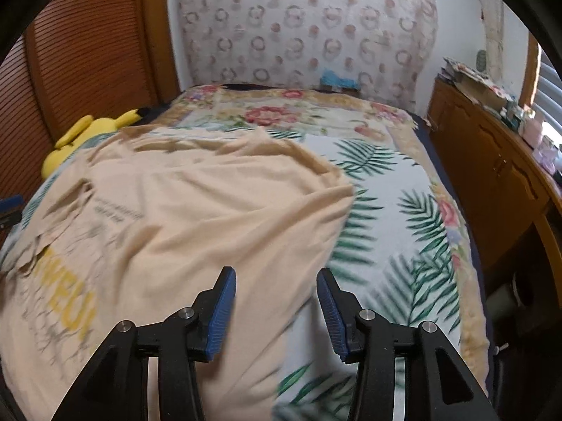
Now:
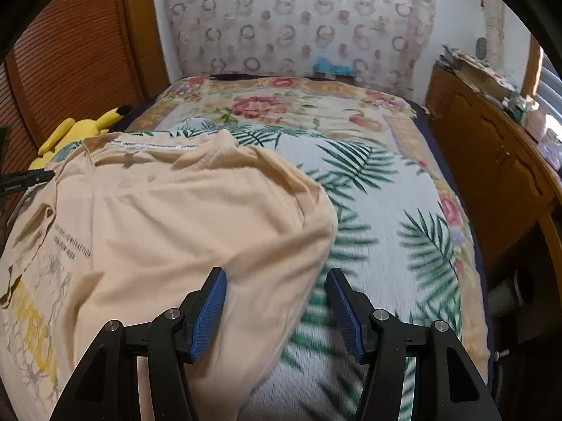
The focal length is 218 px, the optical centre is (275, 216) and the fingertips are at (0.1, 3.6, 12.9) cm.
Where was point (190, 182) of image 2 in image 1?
[235, 163]
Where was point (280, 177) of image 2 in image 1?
[308, 162]
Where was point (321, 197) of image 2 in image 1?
[341, 175]
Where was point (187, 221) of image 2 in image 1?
[237, 189]
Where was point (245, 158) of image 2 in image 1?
[281, 147]
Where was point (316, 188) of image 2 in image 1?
[337, 170]
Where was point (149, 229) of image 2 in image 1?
[203, 196]
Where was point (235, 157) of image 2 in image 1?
[272, 146]
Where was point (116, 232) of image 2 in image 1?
[169, 199]
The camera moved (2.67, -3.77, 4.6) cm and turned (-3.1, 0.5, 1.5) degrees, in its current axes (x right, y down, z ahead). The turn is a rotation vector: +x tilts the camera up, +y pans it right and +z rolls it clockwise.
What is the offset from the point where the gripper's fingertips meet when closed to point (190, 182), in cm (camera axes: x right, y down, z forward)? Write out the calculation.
Match in image 1: (235, 163)
Lens distortion: too large to triangulate
Depth ≈ 17.6 cm
Right of the camera ≈ -7.3 cm
Down from the camera ≈ -2.9 cm
From the fingertips = (right, down, depth) - fingertips = (-7.3, -2.9, 17.6) - (0.1, 3.6, 12.9) = (-7.4, -6.5, 4.7) cm
Would closing now pinch that exact spot? no
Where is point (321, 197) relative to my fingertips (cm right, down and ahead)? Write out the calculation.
Match in image 1: (341, 175)
Lens distortion: small
With the camera's turn undone = (341, 175) rotated by (3.1, -0.5, -1.5) degrees = (338, 161)
Parallax in y = 161 - 197 = -36 px
Pixels from centre = 161 - 216 = -55 px
Depth = (focal length · move down - pixels from centre · move ahead) / parallax = (218 · (-3.77) - (-55) · 4.6) / (-36) = (-821.86 - (-253)) / (-36) = -568.86 / (-36) = 15.8 cm
Right of the camera = (x - centre x) · depth / focal length = (321 - 275) · 15.8 / 218 = 3.3 cm
Down from the camera = (y - centre y) · depth / focal length = (197 - 216) · 15.8 / 218 = -1.4 cm
From the fingertips = (right, down, depth) - fingertips = (3.3, -1.4, 15.8) - (0.1, 3.6, 12.9) = (3.2, -5.0, 2.9) cm
Would closing now pinch that exact spot? no
